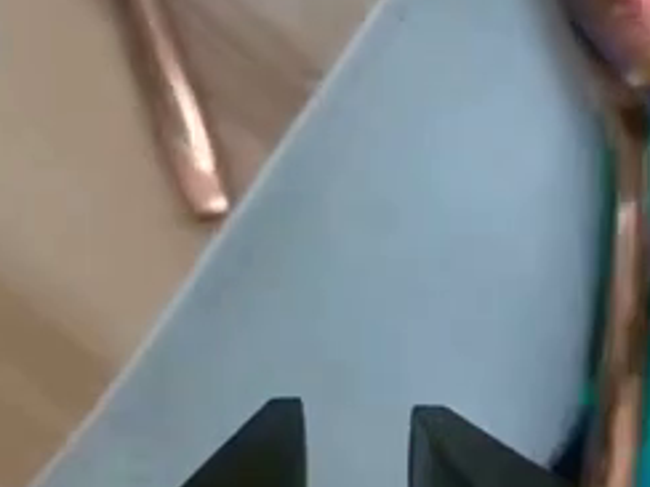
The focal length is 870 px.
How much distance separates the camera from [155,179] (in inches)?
6.78

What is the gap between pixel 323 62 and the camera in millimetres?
175

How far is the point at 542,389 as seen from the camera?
18.0 centimetres

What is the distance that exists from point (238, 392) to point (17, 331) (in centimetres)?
4.6

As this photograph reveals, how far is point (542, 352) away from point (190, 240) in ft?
0.247

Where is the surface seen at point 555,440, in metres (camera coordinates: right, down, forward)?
(0.048, 0.041, 0.181)

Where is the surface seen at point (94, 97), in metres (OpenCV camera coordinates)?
(-0.046, -0.029, 0.170)

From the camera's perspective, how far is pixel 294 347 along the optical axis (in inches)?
6.90

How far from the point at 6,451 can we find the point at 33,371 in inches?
0.69

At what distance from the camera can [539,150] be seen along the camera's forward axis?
6.96 inches

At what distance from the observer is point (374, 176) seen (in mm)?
176

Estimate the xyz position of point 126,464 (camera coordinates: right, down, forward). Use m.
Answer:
(-0.041, 0.045, 0.174)

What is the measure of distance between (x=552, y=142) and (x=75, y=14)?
0.097 m

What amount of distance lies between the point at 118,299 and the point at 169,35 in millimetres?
53

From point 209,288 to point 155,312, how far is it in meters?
0.012

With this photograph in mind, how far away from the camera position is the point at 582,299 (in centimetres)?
17.9

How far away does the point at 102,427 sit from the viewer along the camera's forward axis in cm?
17.3

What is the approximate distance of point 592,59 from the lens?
0.570 ft
